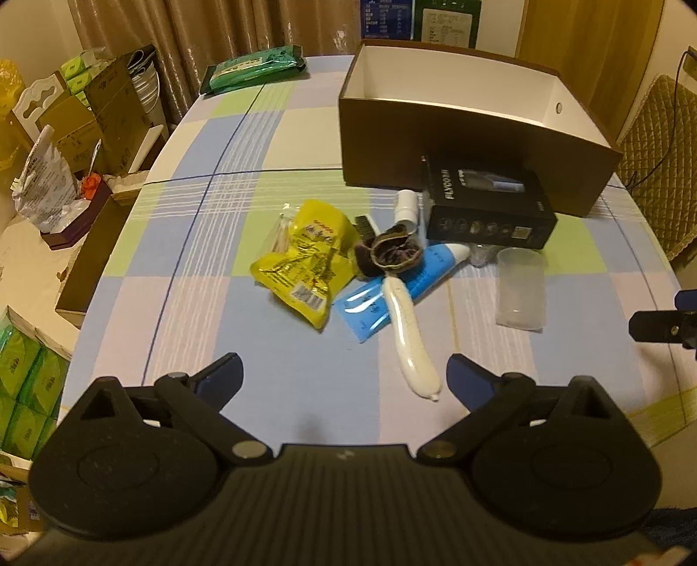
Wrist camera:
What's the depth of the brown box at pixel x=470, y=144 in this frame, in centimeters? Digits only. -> 30.9
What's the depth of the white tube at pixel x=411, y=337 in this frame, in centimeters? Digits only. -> 25.6
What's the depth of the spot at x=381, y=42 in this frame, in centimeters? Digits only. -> 42.4
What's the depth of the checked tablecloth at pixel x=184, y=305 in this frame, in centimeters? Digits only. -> 30.6
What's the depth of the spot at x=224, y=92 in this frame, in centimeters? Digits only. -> 57.2
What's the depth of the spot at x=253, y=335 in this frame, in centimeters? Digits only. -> 28.7
